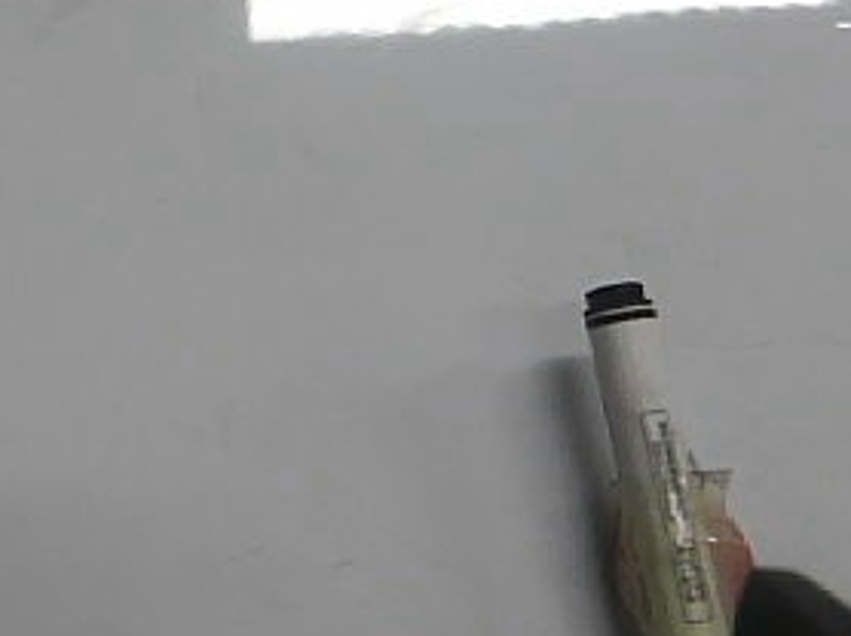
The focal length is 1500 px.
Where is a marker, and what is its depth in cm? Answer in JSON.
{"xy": [674, 524], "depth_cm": 32.4}
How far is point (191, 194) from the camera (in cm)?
36.7
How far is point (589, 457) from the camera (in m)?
0.35
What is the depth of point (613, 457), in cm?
33.5
